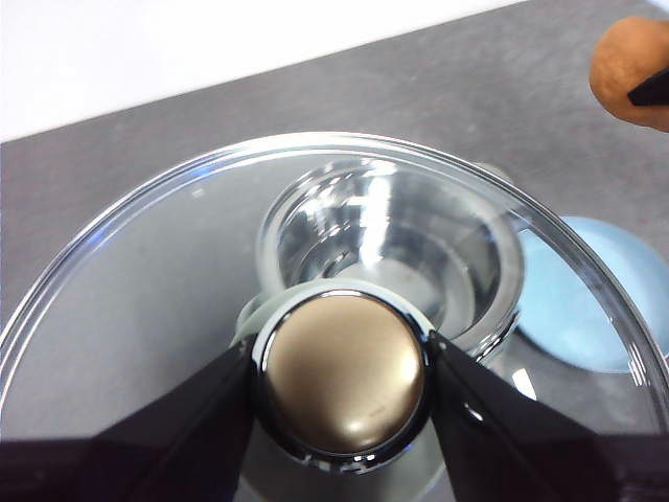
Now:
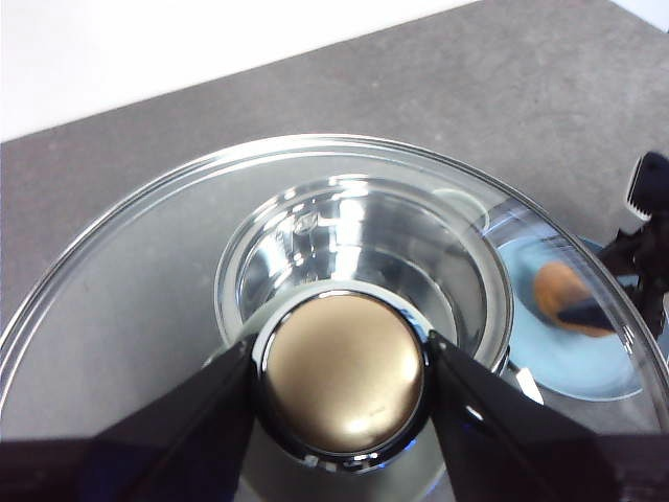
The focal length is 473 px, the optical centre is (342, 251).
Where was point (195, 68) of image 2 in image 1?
[248, 61]
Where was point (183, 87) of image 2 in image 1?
[236, 78]
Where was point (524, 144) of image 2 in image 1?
[555, 137]
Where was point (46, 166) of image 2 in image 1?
[113, 144]
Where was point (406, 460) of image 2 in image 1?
moved
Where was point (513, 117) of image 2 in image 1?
[546, 112]
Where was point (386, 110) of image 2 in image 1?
[422, 102]
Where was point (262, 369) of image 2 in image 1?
moved
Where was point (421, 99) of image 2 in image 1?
[457, 93]
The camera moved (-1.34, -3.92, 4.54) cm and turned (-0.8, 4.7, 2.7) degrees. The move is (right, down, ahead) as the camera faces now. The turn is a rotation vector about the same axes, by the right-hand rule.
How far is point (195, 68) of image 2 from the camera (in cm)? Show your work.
Match in image 1: (248, 61)
Lens distortion: small
With the camera's turn undone = (248, 61) rotated by (0.8, -4.7, -2.7) degrees = (197, 55)
Shift in y = 55 − 68 = -13 px
Pixels from centre = 55 − 251 = -196 px
Depth = (focal length × move down − pixels from centre × move ahead) / shift = (473 × (-3.92) − (-196) × 4.54) / (-13) = (-1854.16 − (-889.84)) / (-13) = -964.32 / (-13) = 74.2 cm
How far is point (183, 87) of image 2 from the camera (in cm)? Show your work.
Match in image 1: (236, 78)
Lens distortion: small
With the camera's turn undone = (236, 78) rotated by (0.8, -4.7, -2.7) degrees = (185, 73)
Shift in y = 73 − 87 = -14 px
Pixels from centre = 73 − 251 = -178 px
Depth = (focal length × move down − pixels from centre × move ahead) / shift = (473 × (-3.92) − (-178) × 4.54) / (-14) = (-1854.16 − (-808.12)) / (-14) = -1046.04 / (-14) = 74.7 cm
